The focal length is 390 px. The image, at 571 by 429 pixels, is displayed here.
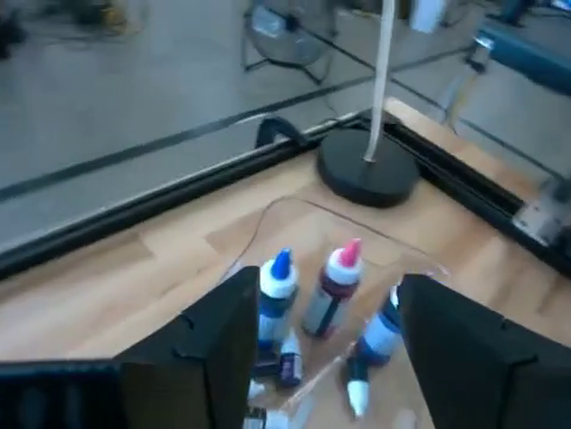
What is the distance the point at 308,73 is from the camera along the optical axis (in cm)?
288.4

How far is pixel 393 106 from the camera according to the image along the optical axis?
73.1 cm

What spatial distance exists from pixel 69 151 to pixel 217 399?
80.99 inches

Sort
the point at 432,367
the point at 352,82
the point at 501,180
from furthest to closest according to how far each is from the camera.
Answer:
the point at 352,82, the point at 501,180, the point at 432,367

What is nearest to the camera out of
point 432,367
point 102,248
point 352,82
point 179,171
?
point 432,367

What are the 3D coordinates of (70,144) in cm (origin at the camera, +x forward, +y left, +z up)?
(186.6, 102.5, 33.2)

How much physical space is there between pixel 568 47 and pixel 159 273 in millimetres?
861

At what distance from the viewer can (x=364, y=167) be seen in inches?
21.14

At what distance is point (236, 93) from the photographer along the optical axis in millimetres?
2480

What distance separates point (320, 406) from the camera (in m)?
0.320

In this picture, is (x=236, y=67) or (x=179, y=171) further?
(x=236, y=67)

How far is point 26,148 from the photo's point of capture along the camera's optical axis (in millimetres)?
1794

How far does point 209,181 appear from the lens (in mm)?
478

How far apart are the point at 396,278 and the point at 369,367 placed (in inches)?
4.73

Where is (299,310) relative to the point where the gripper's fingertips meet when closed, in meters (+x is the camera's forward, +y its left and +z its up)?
(0.275, 0.000, -0.076)

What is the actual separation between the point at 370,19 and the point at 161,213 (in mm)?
3932

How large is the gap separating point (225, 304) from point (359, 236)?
40.9 cm

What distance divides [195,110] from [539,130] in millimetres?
2440

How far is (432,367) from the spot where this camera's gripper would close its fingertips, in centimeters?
3.4

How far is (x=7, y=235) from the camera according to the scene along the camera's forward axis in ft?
4.761

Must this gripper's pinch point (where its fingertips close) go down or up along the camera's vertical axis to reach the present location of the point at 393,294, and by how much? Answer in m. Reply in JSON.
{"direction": "down", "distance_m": 0.046}

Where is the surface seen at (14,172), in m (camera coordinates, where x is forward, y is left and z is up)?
(1.680, 1.162, 0.181)

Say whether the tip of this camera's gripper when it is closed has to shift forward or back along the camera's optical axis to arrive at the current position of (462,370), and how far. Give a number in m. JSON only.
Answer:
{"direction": "back", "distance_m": 0.036}

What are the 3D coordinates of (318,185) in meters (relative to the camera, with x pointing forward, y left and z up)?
(0.532, -0.046, 0.040)

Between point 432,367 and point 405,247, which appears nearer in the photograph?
point 432,367

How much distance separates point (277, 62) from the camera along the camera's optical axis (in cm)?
276.8

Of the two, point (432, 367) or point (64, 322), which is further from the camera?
point (64, 322)
